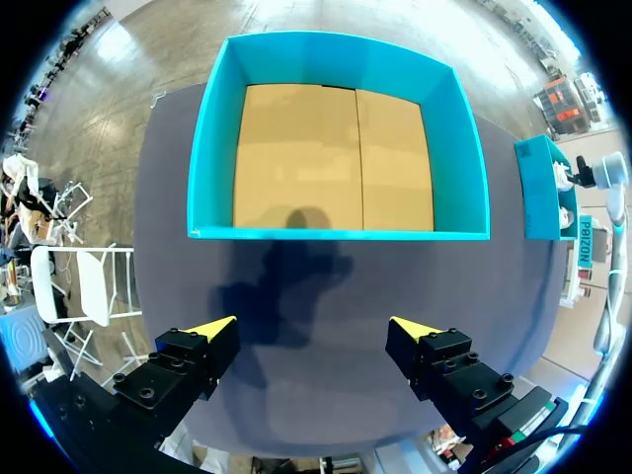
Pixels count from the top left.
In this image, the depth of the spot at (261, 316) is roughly 33.4 centimetres.
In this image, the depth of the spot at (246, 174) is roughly 31.8 centimetres.
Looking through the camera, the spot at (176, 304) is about 32.0 centimetres away.
